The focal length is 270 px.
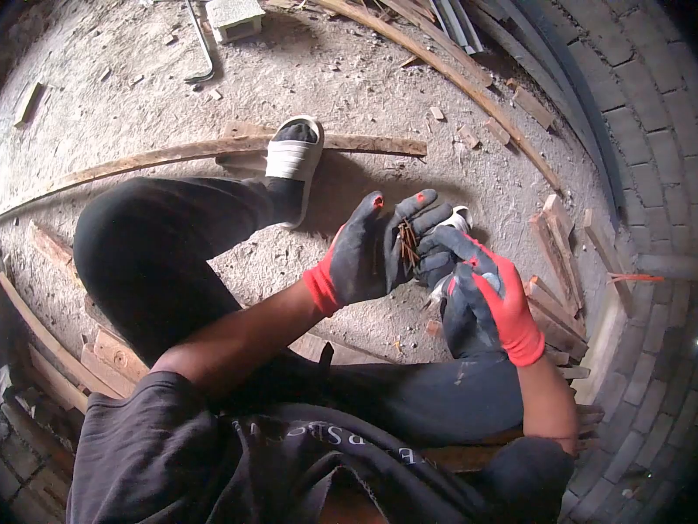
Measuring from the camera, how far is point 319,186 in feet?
2.249

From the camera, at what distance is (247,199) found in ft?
1.382

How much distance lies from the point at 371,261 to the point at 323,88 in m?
0.637

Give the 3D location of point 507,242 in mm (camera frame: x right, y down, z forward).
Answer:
(578, -71, 854)

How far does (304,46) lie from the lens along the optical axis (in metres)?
0.656

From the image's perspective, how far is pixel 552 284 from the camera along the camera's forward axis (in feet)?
3.021

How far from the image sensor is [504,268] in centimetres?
24.5

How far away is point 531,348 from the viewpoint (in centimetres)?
24.1

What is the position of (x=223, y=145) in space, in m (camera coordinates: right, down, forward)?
(-0.302, -0.284, 0.553)

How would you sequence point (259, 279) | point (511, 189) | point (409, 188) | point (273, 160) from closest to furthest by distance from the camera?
point (273, 160) < point (259, 279) < point (409, 188) < point (511, 189)

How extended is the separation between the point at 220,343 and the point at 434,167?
2.443ft

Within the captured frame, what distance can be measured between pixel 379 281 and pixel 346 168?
0.465 meters

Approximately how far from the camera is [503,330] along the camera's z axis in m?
0.237

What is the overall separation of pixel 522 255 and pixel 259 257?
929mm

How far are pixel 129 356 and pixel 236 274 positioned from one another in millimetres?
368

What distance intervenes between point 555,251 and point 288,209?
99.5 centimetres

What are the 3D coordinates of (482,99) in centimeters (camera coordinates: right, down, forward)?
(48.3, -57.8, 74.1)

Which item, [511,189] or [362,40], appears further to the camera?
[511,189]

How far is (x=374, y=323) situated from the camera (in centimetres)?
75.0

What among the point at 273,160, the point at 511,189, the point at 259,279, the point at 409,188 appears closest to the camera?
the point at 273,160

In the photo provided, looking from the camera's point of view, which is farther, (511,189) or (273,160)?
(511,189)

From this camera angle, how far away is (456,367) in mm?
394

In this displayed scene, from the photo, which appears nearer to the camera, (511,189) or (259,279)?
(259,279)
